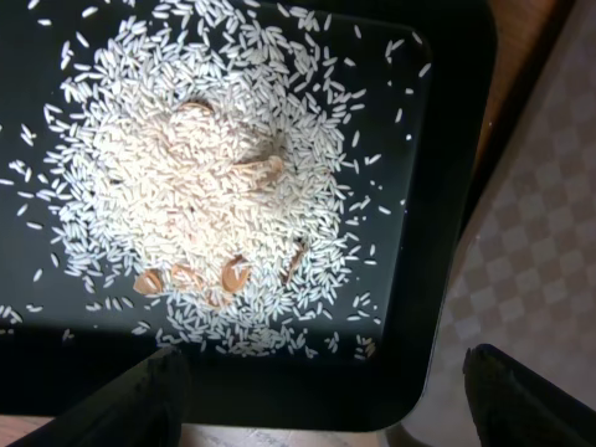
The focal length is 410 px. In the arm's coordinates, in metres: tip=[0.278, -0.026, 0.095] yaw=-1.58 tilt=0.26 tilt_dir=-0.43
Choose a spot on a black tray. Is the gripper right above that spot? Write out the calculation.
Black tray: pixel (19, 374)
Spot straight below the gripper: (300, 250)
Error right in the picture ~ -0.128 m
Error up in the picture ~ -0.053 m
Picture right, in the arm's axes = (cos(yaw), sin(yaw)) = (cos(-1.58), sin(-1.58)) = (-0.009, -1.000)
Picture up, in the arm's axes = (-sin(yaw), cos(yaw)) = (1.000, -0.009)
Move = error right * picture right + error up * picture up = -0.128 * (-0.009, -1.000) + (-0.053) * (1.000, -0.009) = (-0.052, 0.128) m
Target = tip + move = (0.278, -0.026) + (-0.052, 0.128) = (0.226, 0.102) m
Distance to move = sqrt((-0.052)**2 + 0.128**2) = 0.138 m
Lined up (within 0.02 m)? 0.138 >= 0.02, so no
